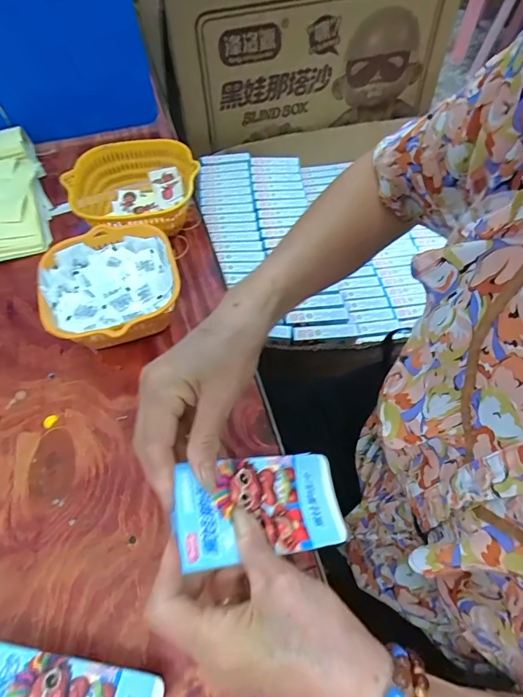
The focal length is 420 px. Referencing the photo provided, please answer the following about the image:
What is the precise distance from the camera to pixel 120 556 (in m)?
0.34

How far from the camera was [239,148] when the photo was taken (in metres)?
0.79

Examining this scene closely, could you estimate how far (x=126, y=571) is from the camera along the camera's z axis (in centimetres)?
33.8

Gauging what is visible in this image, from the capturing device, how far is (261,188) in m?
0.73

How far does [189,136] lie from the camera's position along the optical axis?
77.1 cm

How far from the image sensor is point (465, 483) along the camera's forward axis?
0.24 metres

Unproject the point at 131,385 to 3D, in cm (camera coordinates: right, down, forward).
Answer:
(-13.4, 3.8, 42.8)

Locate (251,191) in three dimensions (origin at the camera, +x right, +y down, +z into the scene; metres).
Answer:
(-0.017, -0.275, 0.729)

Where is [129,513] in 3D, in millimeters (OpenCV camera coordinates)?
(-115, 144, 364)

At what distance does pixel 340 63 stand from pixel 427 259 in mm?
713

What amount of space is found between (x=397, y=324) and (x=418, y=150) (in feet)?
1.26

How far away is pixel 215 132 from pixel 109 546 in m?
0.71

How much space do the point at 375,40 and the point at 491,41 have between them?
1.43 metres

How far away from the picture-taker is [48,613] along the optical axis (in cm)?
32.5

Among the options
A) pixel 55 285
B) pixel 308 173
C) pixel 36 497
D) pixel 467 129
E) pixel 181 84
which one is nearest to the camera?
pixel 467 129

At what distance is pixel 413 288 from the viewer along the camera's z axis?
2.298ft

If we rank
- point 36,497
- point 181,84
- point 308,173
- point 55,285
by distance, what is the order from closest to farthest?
point 36,497 < point 55,285 < point 181,84 < point 308,173

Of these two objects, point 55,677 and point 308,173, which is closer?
point 55,677

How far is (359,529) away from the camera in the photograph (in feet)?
1.28

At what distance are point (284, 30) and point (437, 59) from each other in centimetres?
34.4

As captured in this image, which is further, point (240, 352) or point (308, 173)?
point (308, 173)

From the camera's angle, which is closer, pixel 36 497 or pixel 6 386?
pixel 36 497

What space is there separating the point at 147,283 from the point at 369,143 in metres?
0.66
